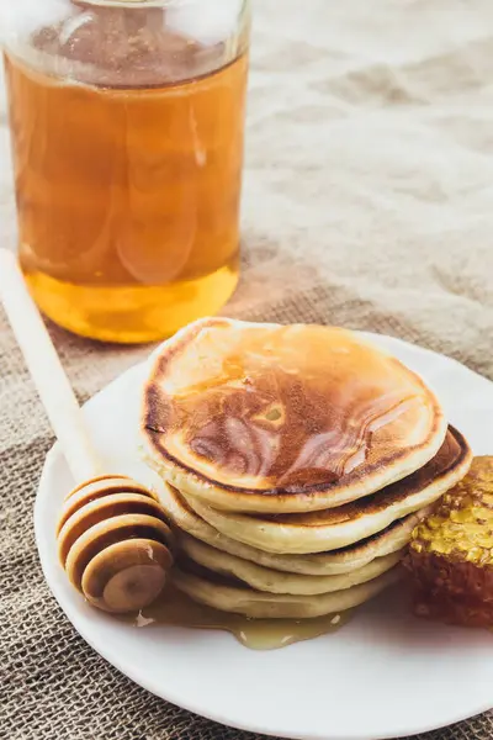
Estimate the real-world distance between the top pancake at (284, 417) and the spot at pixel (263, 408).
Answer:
Close to 0.8 centimeters.
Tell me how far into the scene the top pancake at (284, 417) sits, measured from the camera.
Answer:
That's 57.2 centimeters.
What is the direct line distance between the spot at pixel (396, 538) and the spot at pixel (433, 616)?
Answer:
approx 2.8 centimeters
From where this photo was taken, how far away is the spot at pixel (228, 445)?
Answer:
56.2 centimeters or so.
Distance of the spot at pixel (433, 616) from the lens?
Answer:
56.5 centimeters.
